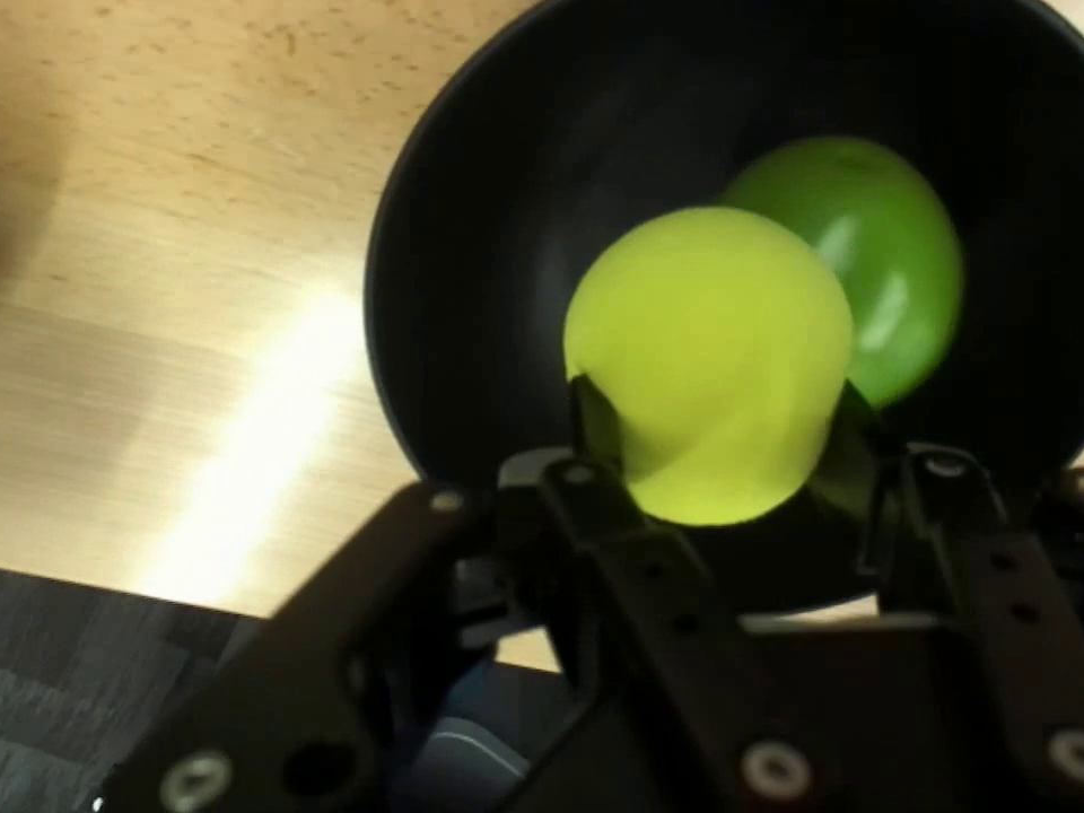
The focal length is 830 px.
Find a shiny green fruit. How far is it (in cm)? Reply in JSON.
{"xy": [902, 261], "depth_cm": 18.1}
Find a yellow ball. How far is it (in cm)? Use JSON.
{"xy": [709, 328], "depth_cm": 14.9}
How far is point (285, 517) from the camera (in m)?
0.298
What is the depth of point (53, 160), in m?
0.236
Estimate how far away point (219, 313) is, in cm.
25.7
